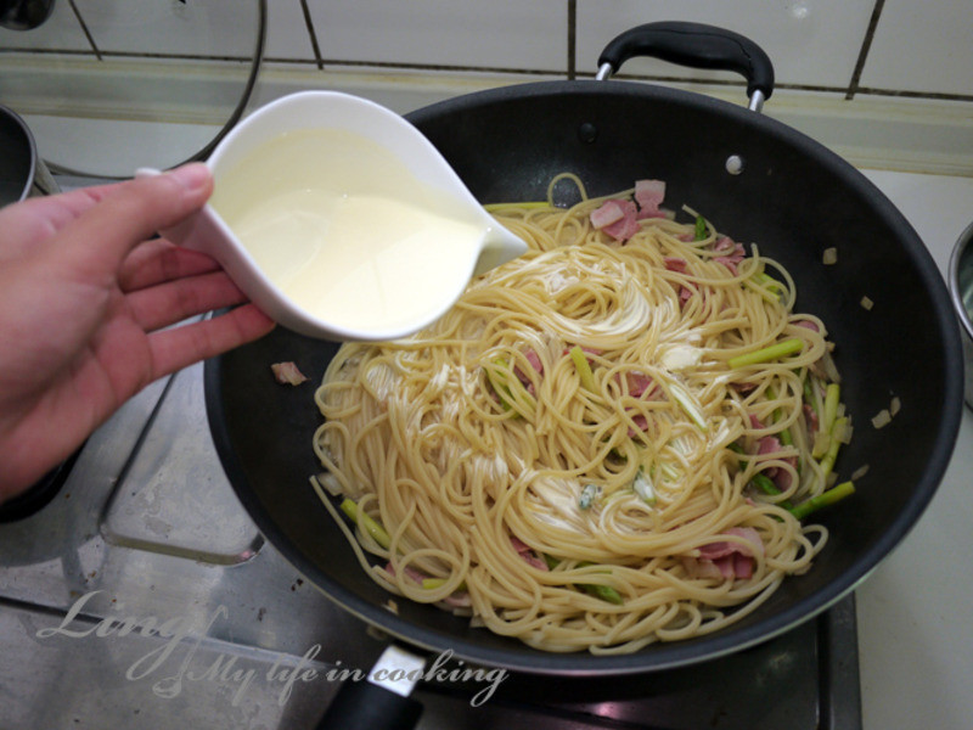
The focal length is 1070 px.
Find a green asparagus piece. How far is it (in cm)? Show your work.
Pixel: (766, 353)
Endpoints: (727, 365), (803, 342)
Size in pixels = √((803 − 727)² + (365 − 342)²) = 79 px
Actual size ≈ 3.7 cm
Distance = focal length × actual size ÷ size in pixels = 1070 × 3.7 ÷ 79 = 50.1 cm
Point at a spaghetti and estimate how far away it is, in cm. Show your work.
Pixel: (591, 434)
Endpoints: (321, 497), (836, 376)
Size in pixels = √((836 − 321)² + (497 − 376)²) = 529 px
Actual size ≈ 24.4 cm
Distance = focal length × actual size ÷ size in pixels = 1070 × 24.4 ÷ 529 = 49.4 cm
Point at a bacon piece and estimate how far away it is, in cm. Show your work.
Pixel: (726, 556)
Endpoints: (687, 572), (763, 542)
Size in pixels = √((763 − 687)² + (572 − 542)²) = 82 px
Actual size ≈ 3.4 cm
Distance = focal length × actual size ÷ size in pixels = 1070 × 3.4 ÷ 82 = 44.4 cm
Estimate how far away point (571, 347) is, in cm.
52.9
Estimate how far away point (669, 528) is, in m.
0.47
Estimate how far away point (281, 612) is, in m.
0.47
